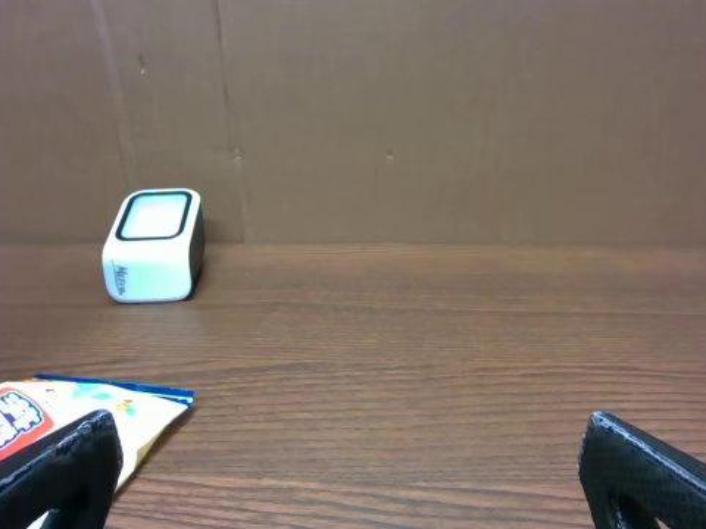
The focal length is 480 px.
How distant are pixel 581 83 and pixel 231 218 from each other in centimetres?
45.9

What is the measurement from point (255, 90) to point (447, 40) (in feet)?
0.75

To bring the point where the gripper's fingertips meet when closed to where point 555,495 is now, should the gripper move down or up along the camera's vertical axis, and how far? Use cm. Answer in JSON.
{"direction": "down", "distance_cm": 10.6}

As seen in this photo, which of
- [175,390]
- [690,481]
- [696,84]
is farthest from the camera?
[696,84]

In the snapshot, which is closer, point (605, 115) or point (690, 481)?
point (690, 481)

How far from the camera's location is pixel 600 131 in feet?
1.85

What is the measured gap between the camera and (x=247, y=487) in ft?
0.97

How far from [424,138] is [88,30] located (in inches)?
16.23

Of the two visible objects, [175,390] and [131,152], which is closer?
[175,390]

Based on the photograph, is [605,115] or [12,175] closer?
[605,115]

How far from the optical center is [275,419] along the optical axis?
1.145 ft

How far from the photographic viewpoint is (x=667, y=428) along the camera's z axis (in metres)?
0.34

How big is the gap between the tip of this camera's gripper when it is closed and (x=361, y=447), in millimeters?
247

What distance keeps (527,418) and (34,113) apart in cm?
65.5

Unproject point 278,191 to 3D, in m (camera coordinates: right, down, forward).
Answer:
(-0.097, -0.095, 0.621)

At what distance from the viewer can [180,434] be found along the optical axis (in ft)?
1.10

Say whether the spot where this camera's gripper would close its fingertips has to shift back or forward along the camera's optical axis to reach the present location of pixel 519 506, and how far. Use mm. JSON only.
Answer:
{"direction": "forward", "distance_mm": 188}

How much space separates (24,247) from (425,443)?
612 millimetres

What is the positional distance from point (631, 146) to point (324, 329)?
0.43 m

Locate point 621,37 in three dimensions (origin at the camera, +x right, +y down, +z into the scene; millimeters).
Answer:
(293, -248, 518)

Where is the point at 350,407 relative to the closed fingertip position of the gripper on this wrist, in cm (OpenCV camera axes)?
(0.0, 7.3, 26.4)

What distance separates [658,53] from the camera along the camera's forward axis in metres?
0.52

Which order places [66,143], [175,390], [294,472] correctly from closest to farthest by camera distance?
[294,472]
[175,390]
[66,143]

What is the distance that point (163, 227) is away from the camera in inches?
20.11

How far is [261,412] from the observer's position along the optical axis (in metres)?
0.36

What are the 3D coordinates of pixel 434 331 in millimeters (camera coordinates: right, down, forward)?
(76, 63, 450)

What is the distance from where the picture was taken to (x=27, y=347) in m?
0.43
